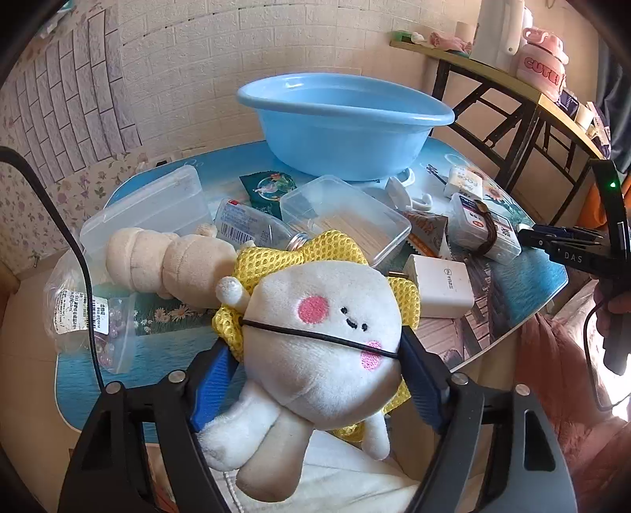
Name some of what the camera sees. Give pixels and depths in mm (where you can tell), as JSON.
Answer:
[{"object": "blue basin", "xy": [343, 130], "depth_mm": 183}, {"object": "counter", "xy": [166, 343], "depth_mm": 138}, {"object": "white plush toy", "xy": [318, 344], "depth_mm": 83}, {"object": "small bottle", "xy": [252, 225], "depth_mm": 161}, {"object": "clear plastic box", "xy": [354, 221]}]

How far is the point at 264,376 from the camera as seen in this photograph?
0.08 meters

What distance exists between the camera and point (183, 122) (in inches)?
24.22

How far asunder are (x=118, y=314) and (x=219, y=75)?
0.74m

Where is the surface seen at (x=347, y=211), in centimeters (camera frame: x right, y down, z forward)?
(2.2, -3.9, 17.7)

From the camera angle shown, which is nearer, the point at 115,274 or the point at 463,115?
the point at 115,274

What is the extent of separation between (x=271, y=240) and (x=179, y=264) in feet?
0.20

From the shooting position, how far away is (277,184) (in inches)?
9.04

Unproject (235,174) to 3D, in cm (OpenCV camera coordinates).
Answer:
(-9.8, -10.6, 26.4)

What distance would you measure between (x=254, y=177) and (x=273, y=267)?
0.16m

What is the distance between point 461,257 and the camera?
7.59 inches

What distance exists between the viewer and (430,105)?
0.24 metres

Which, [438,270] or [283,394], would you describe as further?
[438,270]

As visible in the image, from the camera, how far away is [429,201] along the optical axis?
232mm

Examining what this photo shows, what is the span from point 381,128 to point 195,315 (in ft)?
0.68

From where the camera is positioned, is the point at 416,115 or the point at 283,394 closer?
the point at 283,394

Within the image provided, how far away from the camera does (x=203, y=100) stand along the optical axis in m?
0.58

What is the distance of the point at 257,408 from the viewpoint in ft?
0.25
